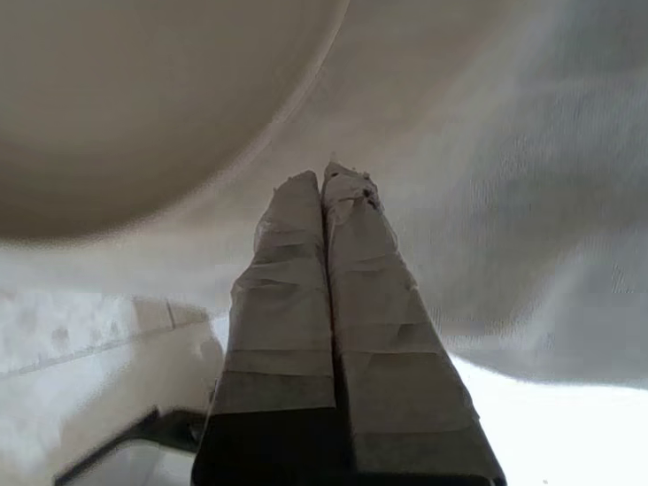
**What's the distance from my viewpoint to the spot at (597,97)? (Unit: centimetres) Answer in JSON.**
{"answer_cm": 15.4}

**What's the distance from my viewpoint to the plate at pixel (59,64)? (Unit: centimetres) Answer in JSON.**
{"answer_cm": 17.7}

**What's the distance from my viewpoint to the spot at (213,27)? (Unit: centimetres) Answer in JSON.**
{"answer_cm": 16.7}

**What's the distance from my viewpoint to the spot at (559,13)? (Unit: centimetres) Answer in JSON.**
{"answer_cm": 14.9}

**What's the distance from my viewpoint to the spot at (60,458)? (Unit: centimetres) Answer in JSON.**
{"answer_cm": 74.9}

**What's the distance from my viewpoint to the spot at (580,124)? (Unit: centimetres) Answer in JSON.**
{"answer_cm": 15.7}

